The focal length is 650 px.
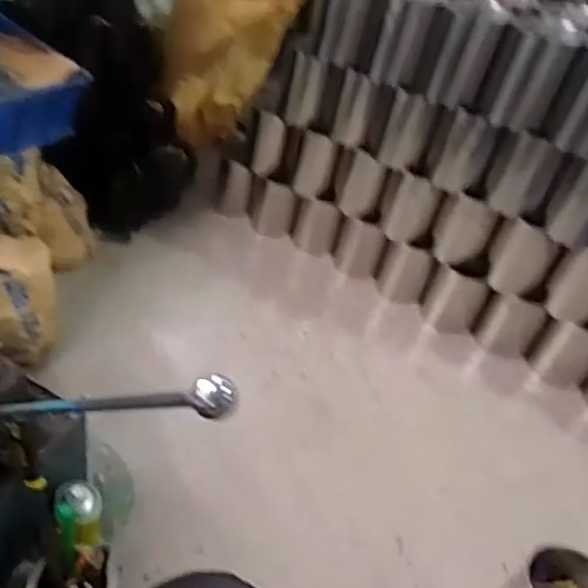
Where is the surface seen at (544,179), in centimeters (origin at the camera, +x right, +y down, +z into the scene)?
(43.9, -21.0, 130.9)

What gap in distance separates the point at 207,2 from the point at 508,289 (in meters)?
0.977

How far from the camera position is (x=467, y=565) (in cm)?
111.7

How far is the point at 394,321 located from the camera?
5.330ft

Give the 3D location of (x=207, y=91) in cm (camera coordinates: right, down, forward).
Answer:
(-26.5, -58.7, 187.6)

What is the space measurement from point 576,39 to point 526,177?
246 millimetres

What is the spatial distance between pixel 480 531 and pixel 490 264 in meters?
0.534

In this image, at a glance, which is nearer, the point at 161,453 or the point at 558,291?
the point at 161,453

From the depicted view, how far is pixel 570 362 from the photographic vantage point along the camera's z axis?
57.05 inches

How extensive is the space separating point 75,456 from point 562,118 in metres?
0.996

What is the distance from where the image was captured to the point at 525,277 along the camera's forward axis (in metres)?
1.423

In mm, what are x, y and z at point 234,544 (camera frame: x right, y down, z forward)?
(-107, 416, 1075)

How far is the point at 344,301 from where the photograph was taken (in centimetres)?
167.2

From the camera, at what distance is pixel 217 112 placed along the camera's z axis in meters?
1.912

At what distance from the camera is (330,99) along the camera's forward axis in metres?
1.430

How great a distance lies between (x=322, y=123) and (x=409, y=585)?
0.922 meters

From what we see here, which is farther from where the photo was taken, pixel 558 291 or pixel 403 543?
pixel 558 291

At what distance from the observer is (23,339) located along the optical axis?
1134 millimetres

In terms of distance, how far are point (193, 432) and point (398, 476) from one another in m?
0.379

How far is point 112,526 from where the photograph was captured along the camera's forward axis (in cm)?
100.1
